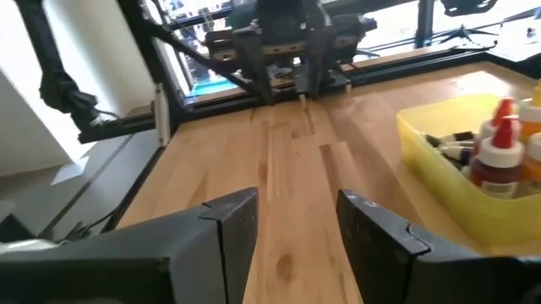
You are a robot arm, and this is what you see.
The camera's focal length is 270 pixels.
If y grows downward from the top of the photo, does the small bottle at (496, 164) have a smaller y than the red cap at (504, 111)?

no

If this photo were printed as a transparency, would the yellow tray at (500, 222) appear on the right or left when viewed face-up?

right

